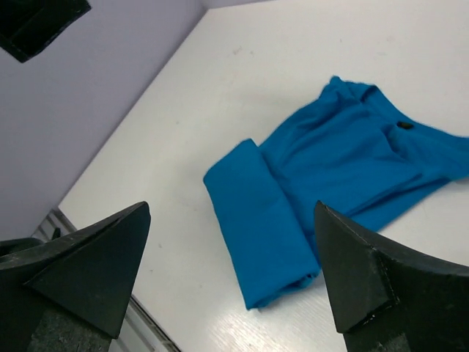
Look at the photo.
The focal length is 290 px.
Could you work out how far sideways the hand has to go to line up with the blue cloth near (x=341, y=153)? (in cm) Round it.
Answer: The lateral shift required before the jaws line up with the blue cloth near (x=341, y=153) is 14 centimetres to the right.
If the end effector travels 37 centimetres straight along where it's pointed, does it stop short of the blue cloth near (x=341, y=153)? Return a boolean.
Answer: False
